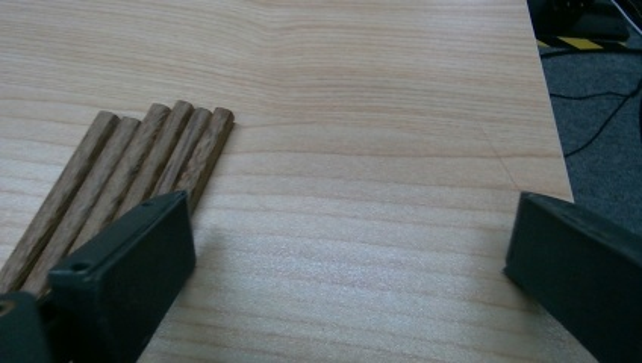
please estimate depth for the point at <536, 155>
Give it in centimetres. Number only.
11.3

Give me the range from the camera to the point at <554, 74>. Give it in centimetres. Number only.
93.7

Range to the point at <467, 170> (centimetres)? Number only.
11.1

